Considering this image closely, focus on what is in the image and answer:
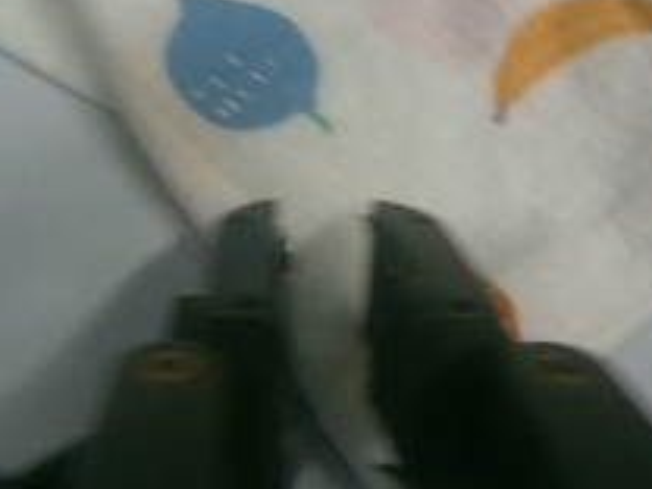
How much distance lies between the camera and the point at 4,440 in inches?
3.67

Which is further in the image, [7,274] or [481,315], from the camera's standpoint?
[7,274]

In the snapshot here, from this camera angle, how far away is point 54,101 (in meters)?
0.113

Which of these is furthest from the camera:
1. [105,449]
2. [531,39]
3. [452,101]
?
[531,39]

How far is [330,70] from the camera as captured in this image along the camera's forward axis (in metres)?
0.120

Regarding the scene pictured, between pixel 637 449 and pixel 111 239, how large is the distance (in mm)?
79

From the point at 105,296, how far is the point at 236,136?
0.108 feet

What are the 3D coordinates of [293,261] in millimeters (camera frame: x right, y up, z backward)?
(-5, -3, -104)

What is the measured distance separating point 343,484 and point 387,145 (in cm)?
5.5

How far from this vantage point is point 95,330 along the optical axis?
10.2 centimetres

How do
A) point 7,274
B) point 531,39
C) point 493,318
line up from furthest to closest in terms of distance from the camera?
point 531,39
point 7,274
point 493,318

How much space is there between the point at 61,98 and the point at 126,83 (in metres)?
0.015

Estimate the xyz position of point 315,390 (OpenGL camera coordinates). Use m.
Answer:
(-0.002, -0.020, -0.095)

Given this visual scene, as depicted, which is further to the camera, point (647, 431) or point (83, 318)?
point (83, 318)

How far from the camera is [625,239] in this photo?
0.136 m

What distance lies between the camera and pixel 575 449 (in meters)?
0.064

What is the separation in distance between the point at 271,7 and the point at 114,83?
0.100 ft

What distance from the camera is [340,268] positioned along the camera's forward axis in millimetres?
106

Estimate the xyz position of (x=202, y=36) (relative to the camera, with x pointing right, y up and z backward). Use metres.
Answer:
(-0.021, 0.034, -0.110)

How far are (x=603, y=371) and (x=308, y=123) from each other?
6.1 cm

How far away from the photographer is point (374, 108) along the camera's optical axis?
0.392ft

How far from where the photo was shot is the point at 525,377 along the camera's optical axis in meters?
0.073

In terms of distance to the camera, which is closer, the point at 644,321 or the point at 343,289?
the point at 343,289
